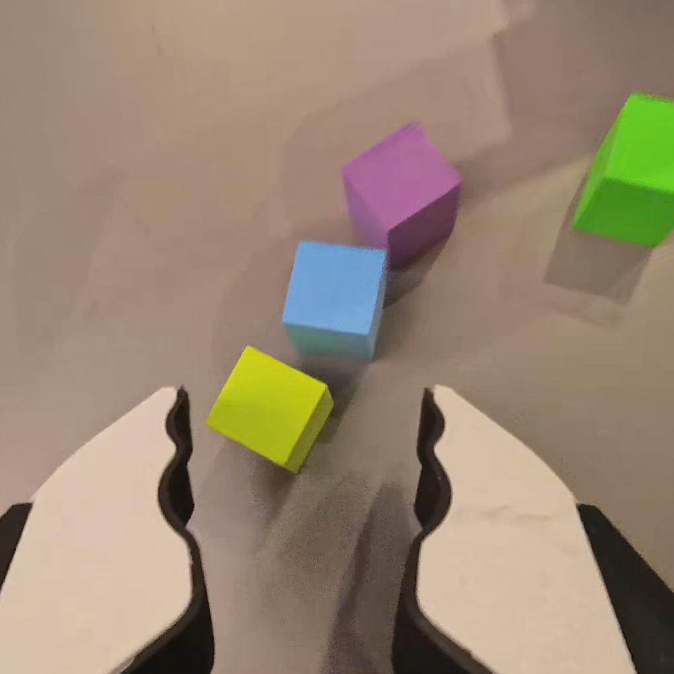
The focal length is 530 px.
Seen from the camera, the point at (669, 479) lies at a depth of 152 millimetres.
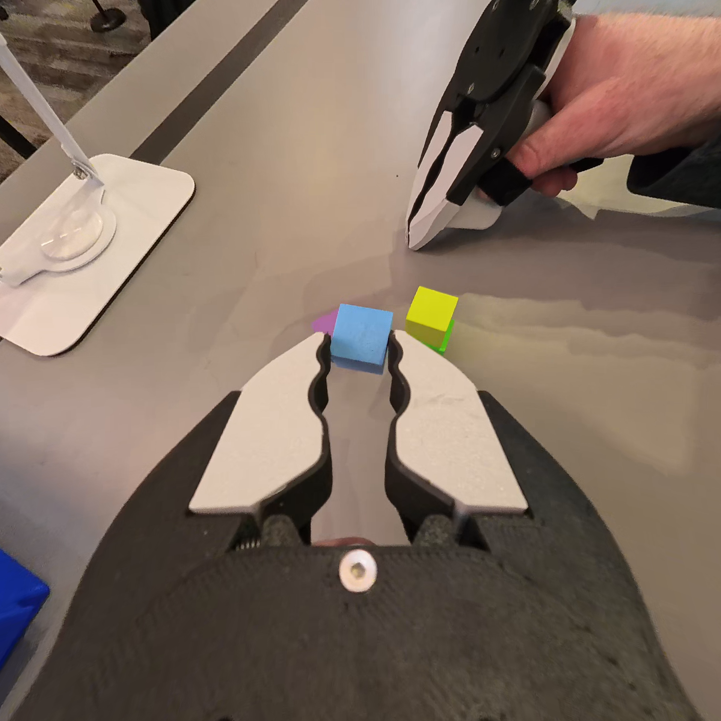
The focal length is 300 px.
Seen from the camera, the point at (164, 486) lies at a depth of 66 millimetres.
